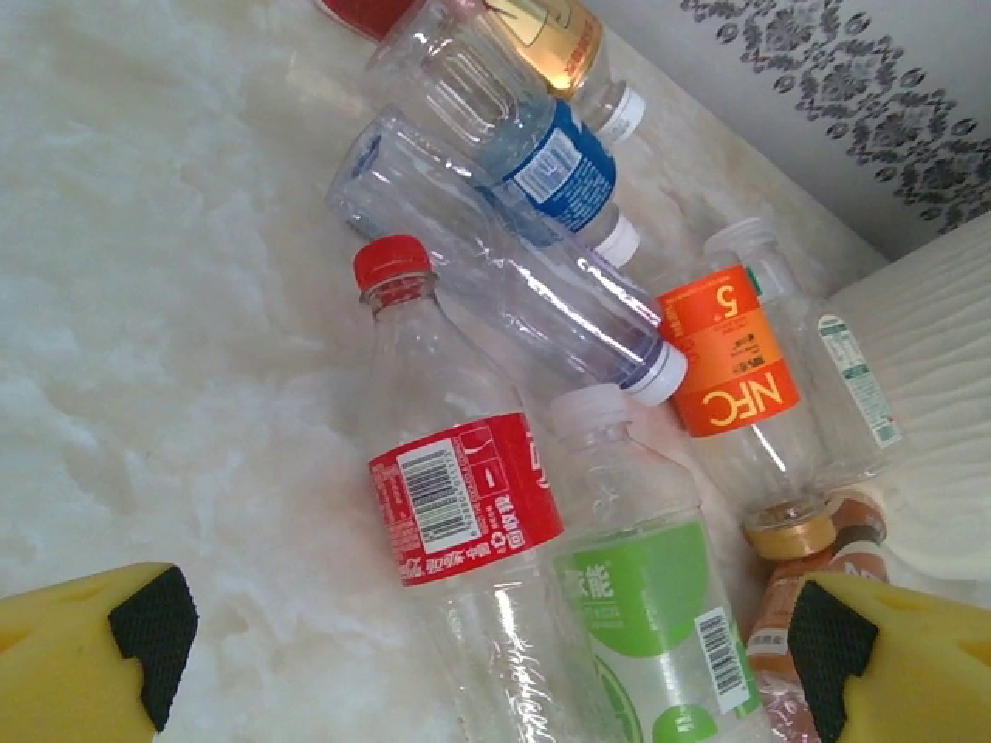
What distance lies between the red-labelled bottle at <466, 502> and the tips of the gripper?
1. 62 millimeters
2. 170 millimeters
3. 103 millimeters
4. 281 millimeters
3.
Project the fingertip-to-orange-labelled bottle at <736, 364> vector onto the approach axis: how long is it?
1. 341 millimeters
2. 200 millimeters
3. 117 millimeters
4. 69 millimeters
2.
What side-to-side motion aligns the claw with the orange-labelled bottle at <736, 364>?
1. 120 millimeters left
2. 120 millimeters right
2.
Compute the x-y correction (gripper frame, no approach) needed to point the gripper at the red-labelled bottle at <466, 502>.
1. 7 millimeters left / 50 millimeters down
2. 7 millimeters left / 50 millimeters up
1.
